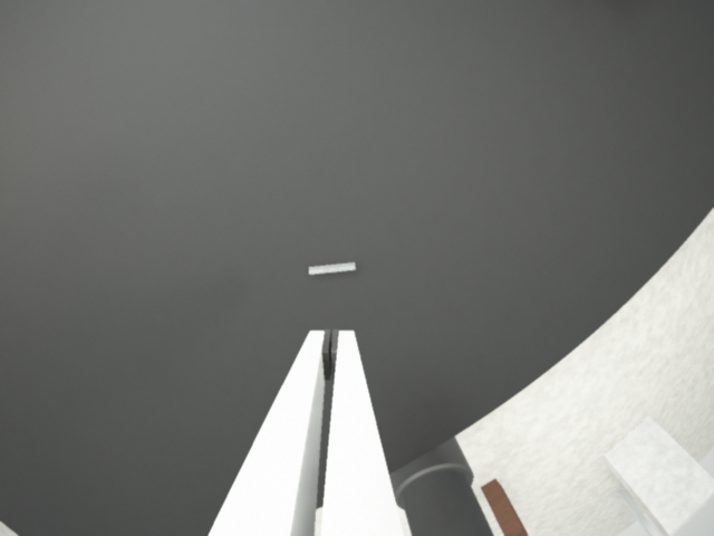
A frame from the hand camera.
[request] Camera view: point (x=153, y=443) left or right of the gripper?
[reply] left
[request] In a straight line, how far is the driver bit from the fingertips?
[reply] about 120 mm
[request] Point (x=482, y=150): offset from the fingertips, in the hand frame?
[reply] 102 mm right, 60 mm up and 146 mm forward
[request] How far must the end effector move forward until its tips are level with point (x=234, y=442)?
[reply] about 94 mm
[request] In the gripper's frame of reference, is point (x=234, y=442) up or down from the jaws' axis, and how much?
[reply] 190 mm down
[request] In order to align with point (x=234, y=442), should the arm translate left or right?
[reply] left
